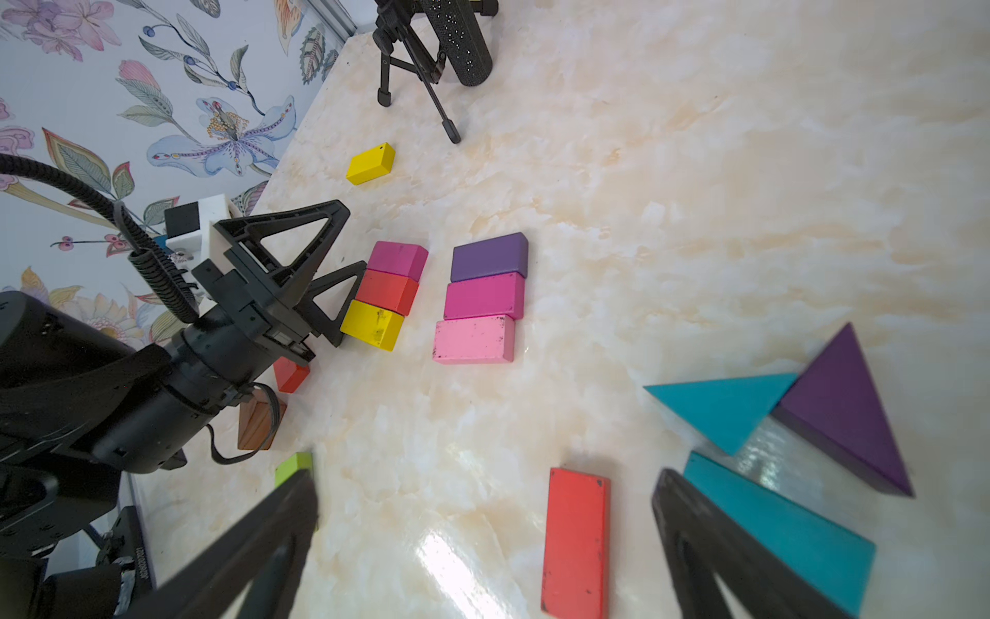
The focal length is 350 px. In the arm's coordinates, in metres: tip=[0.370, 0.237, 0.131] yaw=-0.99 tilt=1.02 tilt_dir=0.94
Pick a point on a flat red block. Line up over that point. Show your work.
Flat red block: at (576, 540)
Where the gripper would land: (586, 488)
Gap right in the picture ≈ -0.008 m
Gap up in the picture ≈ -0.022 m
Picture right, in the arm's axes = (cos(yaw), sin(yaw)) = (cos(-0.99), sin(-0.99)) = (0.549, -0.836)
Picture up, in the arm's axes = (-sin(yaw), cos(yaw)) = (0.836, 0.549)
Move = gap right * picture right + gap up * picture up = -0.008 * (0.549, -0.836) + (-0.022) * (0.836, 0.549) = (-0.023, -0.005) m
Target = tip + move = (0.370, 0.237) + (-0.023, -0.005) = (0.347, 0.232) m
Length of the move = sqrt((-0.023)^2 + (-0.005)^2) = 0.024 m
Lined up already (within 0.02 m)? 0.024 >= 0.02, so no
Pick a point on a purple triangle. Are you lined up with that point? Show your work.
Purple triangle: at (846, 408)
Where the gripper would land: (586, 488)
Gap right in the picture ≈ 0.104 m
Gap up in the picture ≈ 0.026 m
Picture right, in the arm's axes = (cos(yaw), sin(yaw)) = (cos(-0.99), sin(-0.99)) = (0.549, -0.836)
Picture up, in the arm's axes = (-sin(yaw), cos(yaw)) = (0.836, 0.549)
Move = gap right * picture right + gap up * picture up = 0.104 * (0.549, -0.836) + 0.026 * (0.836, 0.549) = (0.079, -0.073) m
Target = tip + move = (0.370, 0.237) + (0.079, -0.073) = (0.449, 0.164) m
Length of the move = sqrt(0.079^2 + (-0.073)^2) = 0.108 m
Lined up (within 0.02 m)? 0.108 >= 0.02, so no
